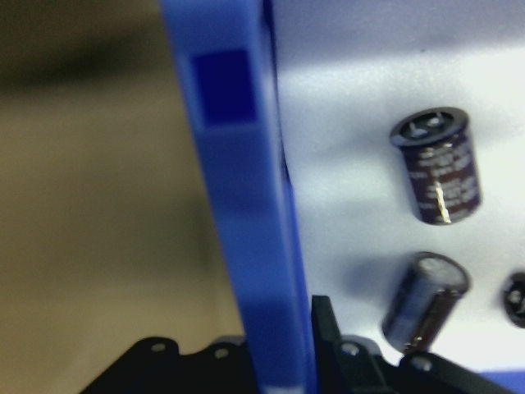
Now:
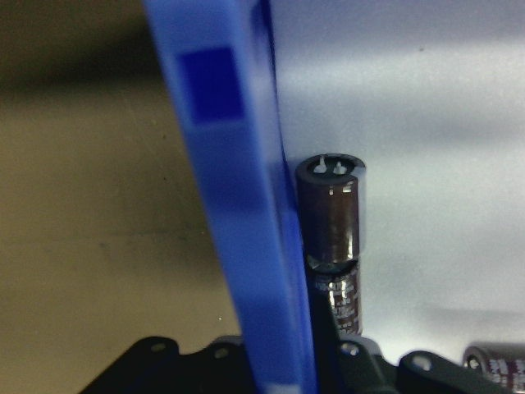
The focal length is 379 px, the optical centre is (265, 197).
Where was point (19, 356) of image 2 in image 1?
hidden
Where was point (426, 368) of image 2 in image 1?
on the gripper
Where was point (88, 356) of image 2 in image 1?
hidden
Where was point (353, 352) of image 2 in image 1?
on the gripper
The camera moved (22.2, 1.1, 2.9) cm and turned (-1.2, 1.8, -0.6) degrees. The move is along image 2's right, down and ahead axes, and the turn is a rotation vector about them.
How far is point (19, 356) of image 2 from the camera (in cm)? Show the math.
Match in image 1: hidden, so can't triangulate
Estimated depth ≈ 33.2 cm
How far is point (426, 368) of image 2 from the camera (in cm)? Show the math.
Match in image 1: it moves with the camera, so can't triangulate
Estimated depth ≈ 9.9 cm
